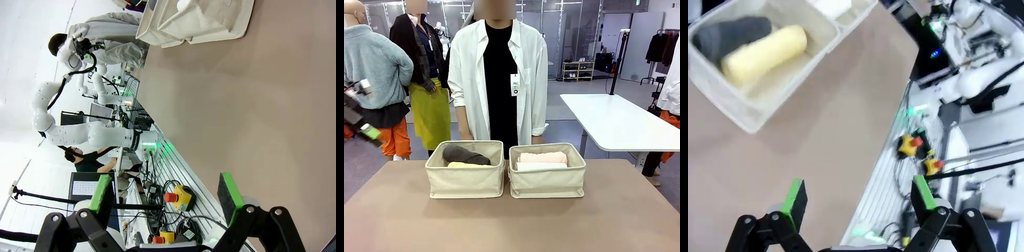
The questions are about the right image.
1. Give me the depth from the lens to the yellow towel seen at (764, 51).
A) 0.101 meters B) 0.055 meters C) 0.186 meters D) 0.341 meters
D
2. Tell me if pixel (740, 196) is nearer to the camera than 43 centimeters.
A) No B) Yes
B
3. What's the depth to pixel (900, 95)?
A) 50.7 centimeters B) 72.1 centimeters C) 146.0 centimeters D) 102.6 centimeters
B
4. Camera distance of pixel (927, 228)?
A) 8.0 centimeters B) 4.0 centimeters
A
